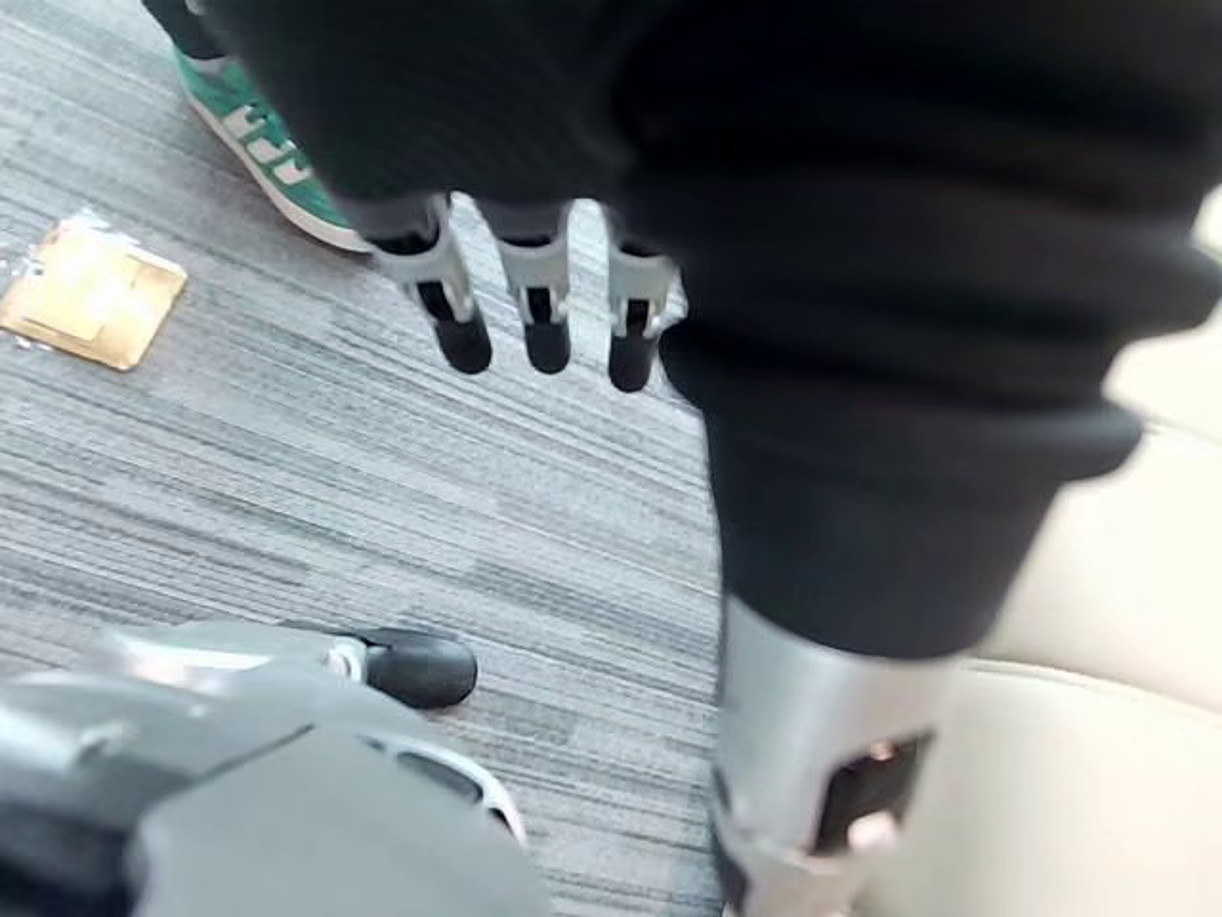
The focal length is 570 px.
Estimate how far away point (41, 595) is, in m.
0.443
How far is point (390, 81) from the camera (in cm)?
6.3
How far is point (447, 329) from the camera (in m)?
0.165
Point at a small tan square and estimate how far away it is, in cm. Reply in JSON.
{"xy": [84, 287], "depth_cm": 48.5}
